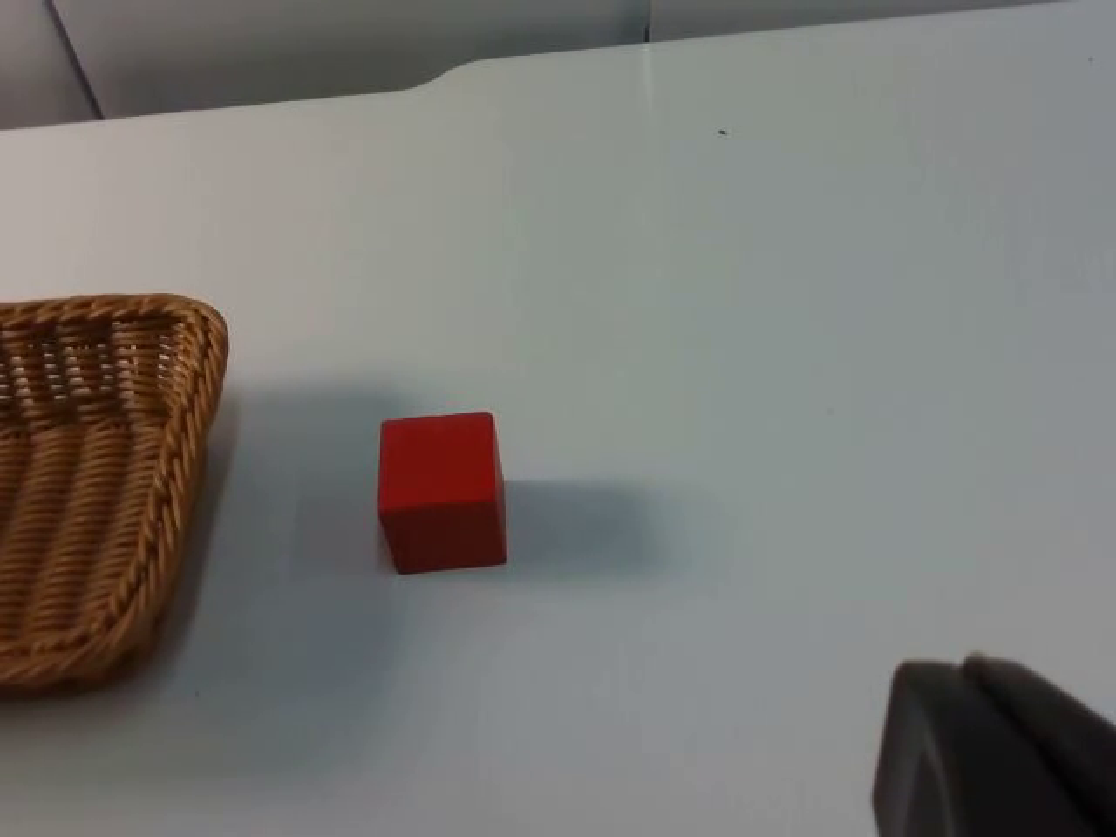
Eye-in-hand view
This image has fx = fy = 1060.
Prompt: To pick up the cube, how wide is it across?
Response: 5.1 centimeters.

Prompt: depth from camera for the cube
Response: 43.3 centimeters.

